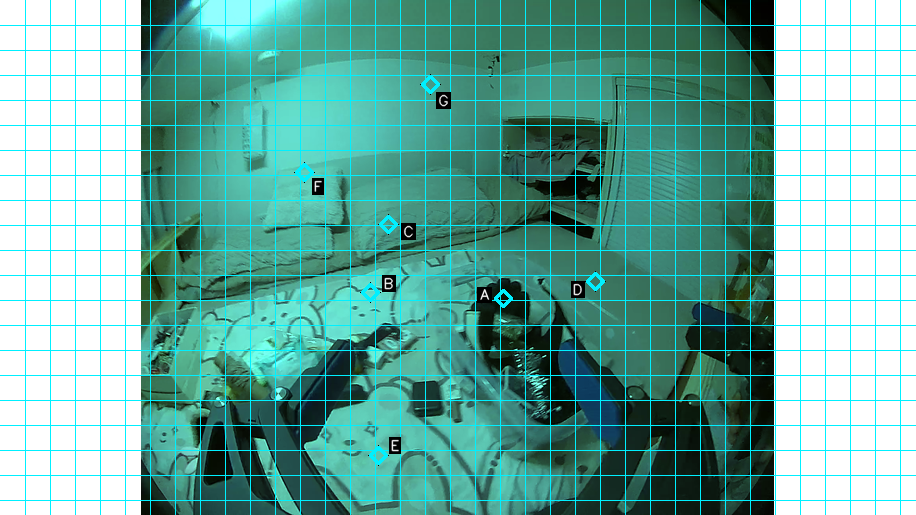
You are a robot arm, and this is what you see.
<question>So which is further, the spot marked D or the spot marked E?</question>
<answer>the spot marked D</answer>
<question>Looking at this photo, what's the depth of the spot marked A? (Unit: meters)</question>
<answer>around 0.557 m</answer>
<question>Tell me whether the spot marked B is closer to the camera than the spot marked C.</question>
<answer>yes</answer>
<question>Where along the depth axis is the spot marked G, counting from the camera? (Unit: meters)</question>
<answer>around 1.098 m</answer>
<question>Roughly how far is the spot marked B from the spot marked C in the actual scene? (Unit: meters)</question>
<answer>around 0.341 m</answer>
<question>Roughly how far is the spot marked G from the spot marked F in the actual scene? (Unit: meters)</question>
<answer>around 0.858 m</answer>
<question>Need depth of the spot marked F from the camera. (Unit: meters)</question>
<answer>around 0.960 m</answer>
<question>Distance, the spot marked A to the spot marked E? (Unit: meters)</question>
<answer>around 0.432 m</answer>
